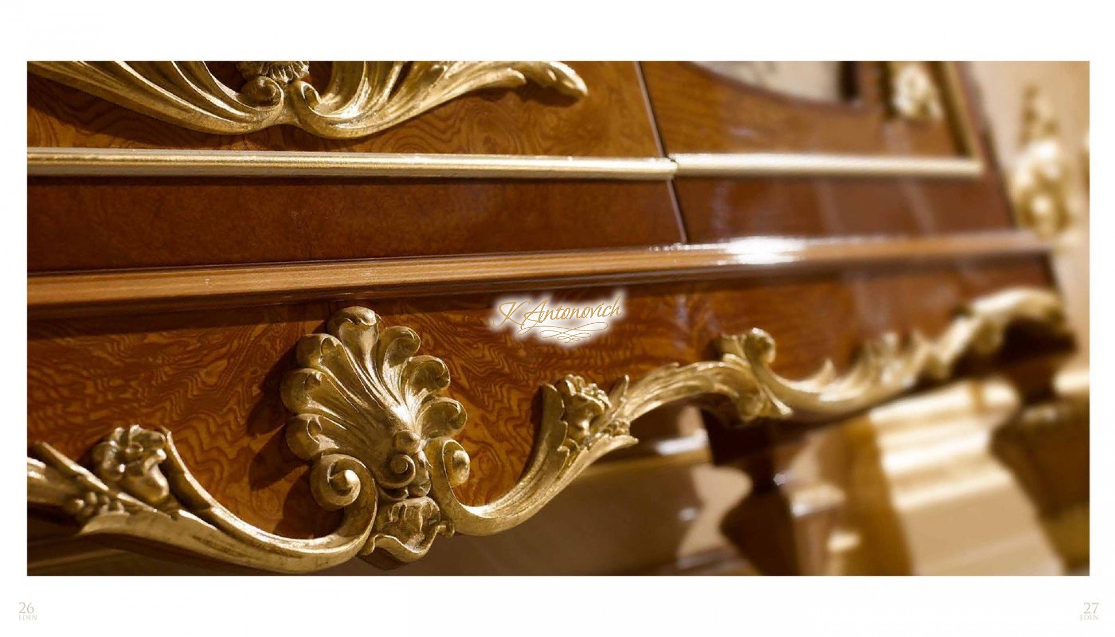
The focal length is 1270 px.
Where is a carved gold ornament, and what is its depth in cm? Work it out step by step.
Position in the image: (417, 430)
Opposite edges: (34, 500), (1065, 329)
Span in the image = √((1065 − 34)² + (500 − 329)²) = 1045 px
True span ≈ 83.7 cm
Depth = focal length × true span ÷ span in the image = 1270 × 83.7 ÷ 1045 = 101.7 cm
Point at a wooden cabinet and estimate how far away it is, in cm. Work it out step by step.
Position in the image: (434, 265)
Opposite edges: (28, 351), (1042, 265)
Span in the image = √((1042 − 28)² + (351 − 265)²) = 1018 px
True span ≈ 86.1 cm
Depth = focal length × true span ÷ span in the image = 1270 × 86.1 ÷ 1018 = 107.4 cm
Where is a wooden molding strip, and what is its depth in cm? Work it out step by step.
Position in the image: (495, 270)
Opposite edges: (27, 293), (1049, 246)
Span in the image = √((1049 − 27)² + (293 − 246)²) = 1023 px
True span ≈ 85.2 cm
Depth = focal length × true span ÷ span in the image = 1270 × 85.2 ÷ 1023 = 105.8 cm
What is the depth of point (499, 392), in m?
1.078
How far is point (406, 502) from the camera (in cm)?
101.6
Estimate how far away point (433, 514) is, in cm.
102.5
